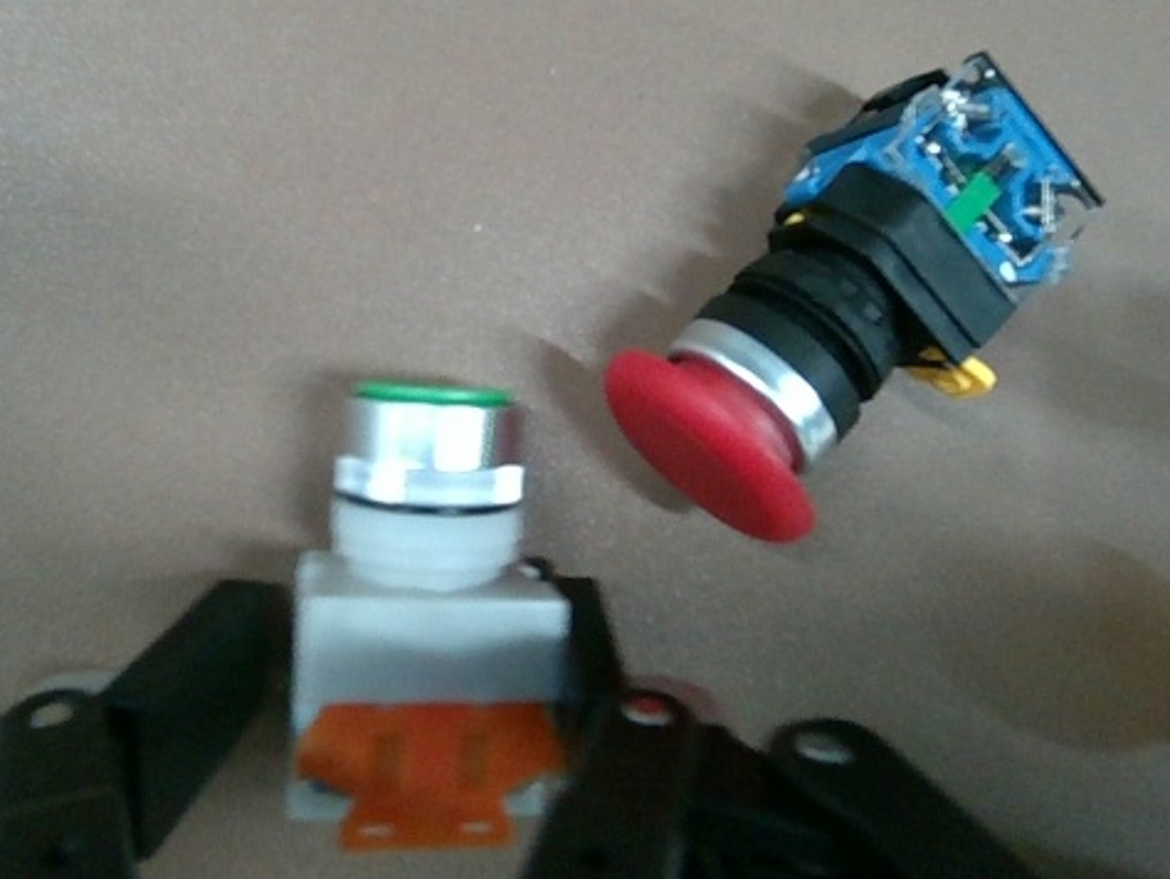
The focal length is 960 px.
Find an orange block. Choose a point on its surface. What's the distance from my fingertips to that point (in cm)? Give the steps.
Where the fingertips would meet: pixel (404, 663), depth: about 16.4 cm
Orange block: pixel (425, 771), depth: about 12.6 cm
Forward = object depth - fingertip depth = 12.6 - 16.4 = -3.8 cm
Right of the fingertips: about 0.5 cm
Down from the fingertips: about 0.0 cm
Distance = sqrt(forward^2 + right^2 + down^2) = sqrt((-3.8)^2 + 0.5^2 + 0.0^2) = 3.8 cm
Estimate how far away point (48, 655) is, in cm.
14.6
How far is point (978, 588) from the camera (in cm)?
17.4
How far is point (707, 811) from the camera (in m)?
0.104
